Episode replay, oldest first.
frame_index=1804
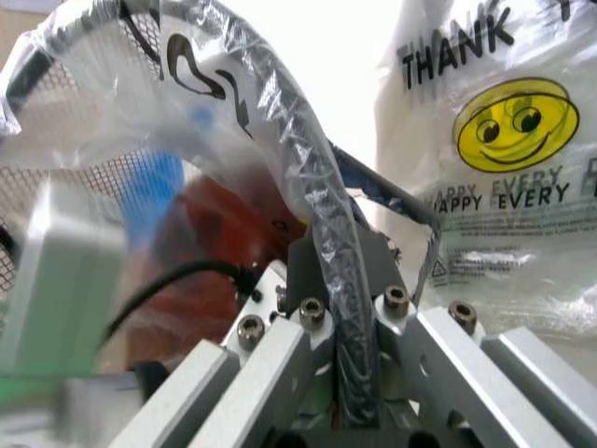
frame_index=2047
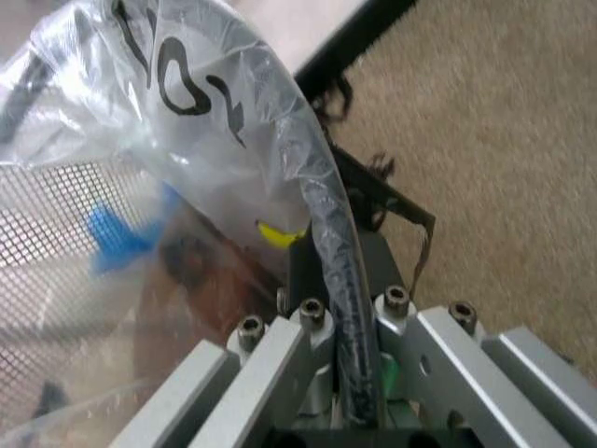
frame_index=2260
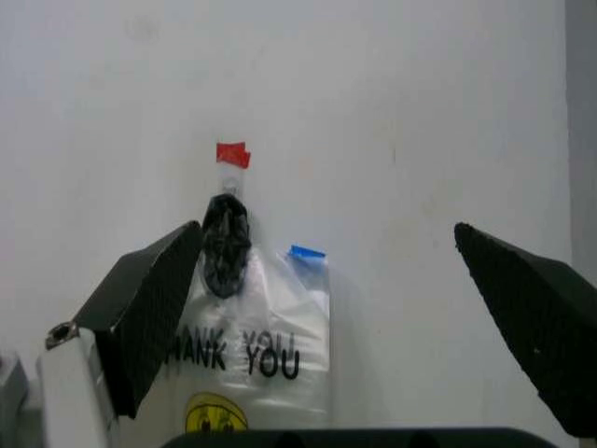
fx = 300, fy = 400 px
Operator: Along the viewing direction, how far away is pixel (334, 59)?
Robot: 493 mm.
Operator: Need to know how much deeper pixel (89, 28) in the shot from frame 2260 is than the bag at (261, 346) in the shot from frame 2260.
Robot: 155 mm.
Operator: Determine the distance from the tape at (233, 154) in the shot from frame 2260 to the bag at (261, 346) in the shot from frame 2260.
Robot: 236 mm.
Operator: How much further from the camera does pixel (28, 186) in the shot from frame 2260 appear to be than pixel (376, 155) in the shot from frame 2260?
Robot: 91 mm.
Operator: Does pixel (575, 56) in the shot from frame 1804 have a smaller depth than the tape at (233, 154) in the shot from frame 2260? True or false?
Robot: True.
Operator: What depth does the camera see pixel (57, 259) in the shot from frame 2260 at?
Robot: 537 mm.
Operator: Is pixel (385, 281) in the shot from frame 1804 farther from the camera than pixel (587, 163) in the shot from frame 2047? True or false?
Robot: False.
